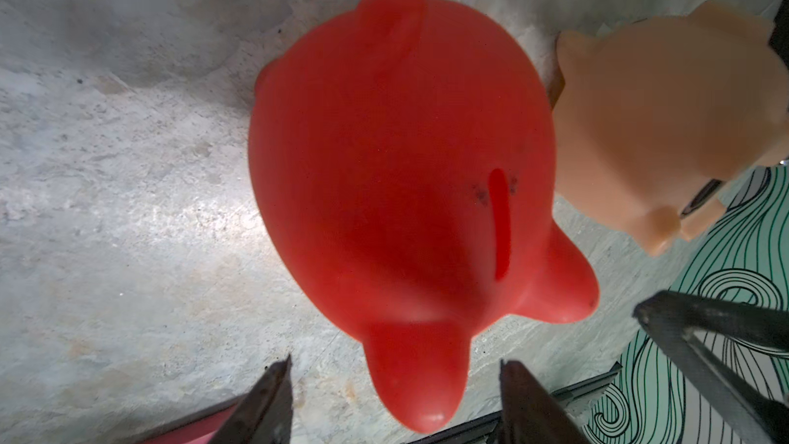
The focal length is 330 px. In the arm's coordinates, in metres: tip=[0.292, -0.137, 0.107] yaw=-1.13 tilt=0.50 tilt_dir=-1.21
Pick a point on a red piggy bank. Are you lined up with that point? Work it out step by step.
Red piggy bank: at (403, 136)
Going straight down, the gripper lands at: (394, 372)
Offset right in the image ≈ 0.010 m
Offset up in the image ≈ 0.061 m
Image right, in the arm's axes = (cos(yaw), sin(yaw)) = (cos(-1.13), sin(-1.13)) = (0.427, -0.904)
Image up, in the arm's axes = (-sin(yaw), cos(yaw)) = (0.904, 0.427)
Move = offset right × image right + offset up × image up = 0.010 × (0.427, -0.904) + 0.061 × (0.904, 0.427) = (0.059, 0.017) m
Goal = tip + move = (0.292, -0.137) + (0.059, 0.017) = (0.351, -0.120) m
Distance to move = √(0.059² + 0.017²) = 0.061 m
Lined up (within 0.02 m)? 0.061 ≥ 0.02, so no
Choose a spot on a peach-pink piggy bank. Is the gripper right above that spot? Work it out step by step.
Peach-pink piggy bank: at (674, 103)
Going straight down, the gripper lands at: (394, 372)
Offset right in the image ≈ 0.158 m
Offset up in the image ≈ 0.047 m
Image right, in the arm's axes = (cos(yaw), sin(yaw)) = (cos(-1.13), sin(-1.13)) = (0.427, -0.904)
Image up, in the arm's axes = (-sin(yaw), cos(yaw)) = (0.904, 0.427)
Move = offset right × image right + offset up × image up = 0.158 × (0.427, -0.904) + 0.047 × (0.904, 0.427) = (0.110, -0.123) m
Goal = tip + move = (0.292, -0.137) + (0.110, -0.123) = (0.402, -0.260) m
Distance to move = √(0.110² + (-0.123)²) = 0.165 m
Lined up (within 0.02 m)? 0.165 ≥ 0.02, so no
